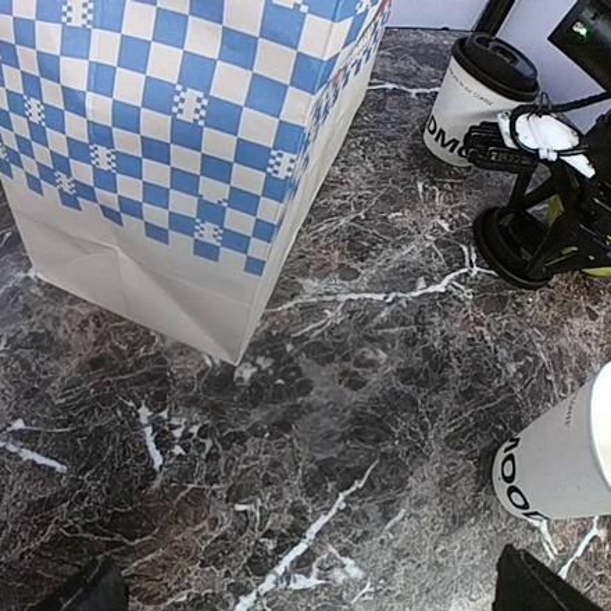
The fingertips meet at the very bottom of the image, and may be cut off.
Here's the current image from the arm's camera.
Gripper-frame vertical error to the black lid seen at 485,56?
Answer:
The gripper should go 0.166 m up.
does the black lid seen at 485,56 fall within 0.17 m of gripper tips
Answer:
No
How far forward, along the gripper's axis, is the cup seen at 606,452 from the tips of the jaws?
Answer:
Looks like 0.095 m.
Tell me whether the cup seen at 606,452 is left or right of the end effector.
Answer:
The answer is right.
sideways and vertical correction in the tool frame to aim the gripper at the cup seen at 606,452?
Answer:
Move 0.148 m right and 0.046 m down.
